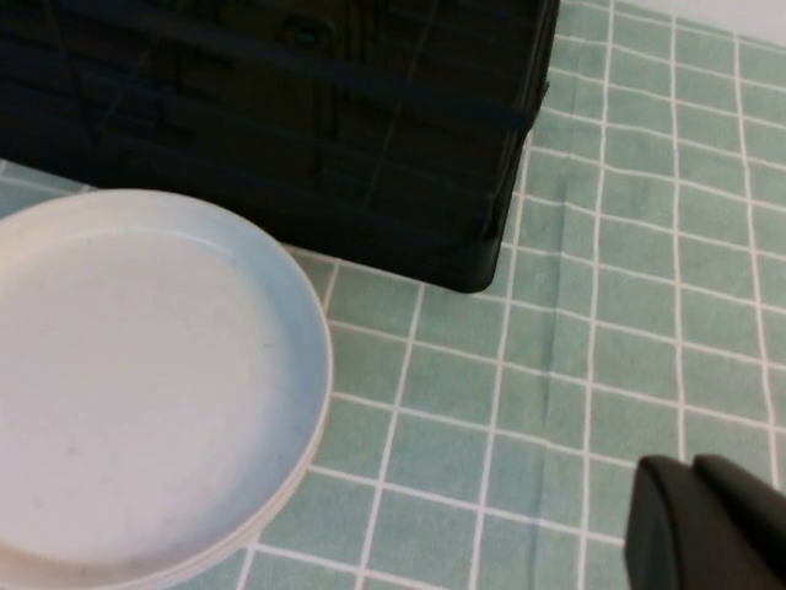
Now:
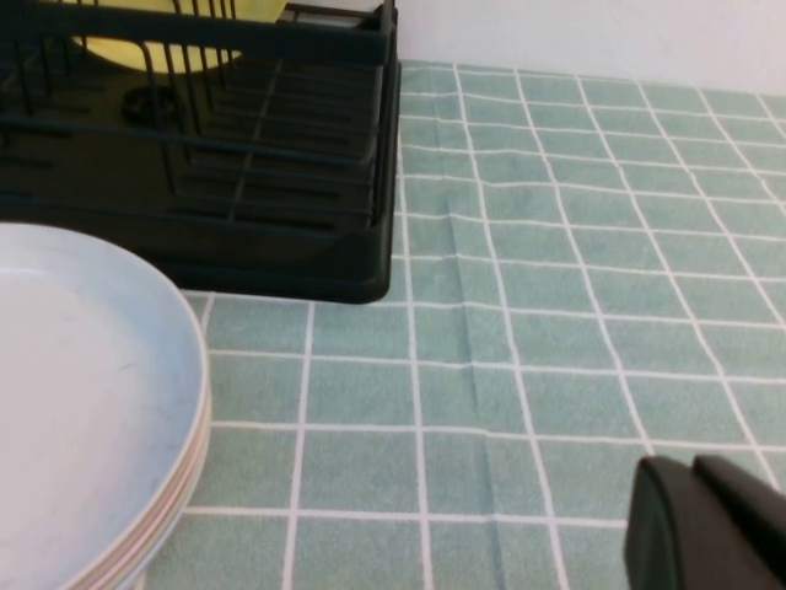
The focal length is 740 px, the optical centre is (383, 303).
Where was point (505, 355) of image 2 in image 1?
[581, 370]
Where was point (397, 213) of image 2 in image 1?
[515, 193]
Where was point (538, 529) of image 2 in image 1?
[571, 538]
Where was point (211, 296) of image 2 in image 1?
[337, 264]
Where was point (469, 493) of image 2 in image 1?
[522, 496]
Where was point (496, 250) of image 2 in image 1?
[600, 252]
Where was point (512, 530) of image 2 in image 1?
[550, 535]
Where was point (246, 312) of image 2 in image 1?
[365, 286]
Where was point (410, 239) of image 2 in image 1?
[522, 225]
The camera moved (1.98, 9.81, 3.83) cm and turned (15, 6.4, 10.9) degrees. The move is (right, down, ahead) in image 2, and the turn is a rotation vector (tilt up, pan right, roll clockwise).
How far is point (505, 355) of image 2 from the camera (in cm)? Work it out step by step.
In image 1: (581, 370)
Lens distortion: small
With the camera's turn undone = (581, 370) rotated by (-15, -6.4, -10.9) degrees = (531, 536)
Disparity in y = 536 - 355 = 181 px
Pixels from centre = 536 - 303 = 233 px
Depth = (focal length × move down - pixels from centre × move ahead) / disparity = (740 × 9.81 - 233 × 3.83) / 181 = (7259.4 - 892.39) / 181 = 6367.01 / 181 = 35.2 cm
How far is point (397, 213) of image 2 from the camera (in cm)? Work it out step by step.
In image 1: (515, 193)
Lens distortion: small
With the camera's turn undone = (515, 193) rotated by (-15, -6.4, -10.9) degrees = (426, 372)
Disparity in y = 372 - 213 = 159 px
Pixels from centre = 372 - 303 = 69 px
Depth = (focal length × move down - pixels from centre × move ahead) / disparity = (740 × 9.81 - 69 × 3.83) / 159 = (7259.4 - 264.27) / 159 = 6995.13 / 159 = 44.0 cm
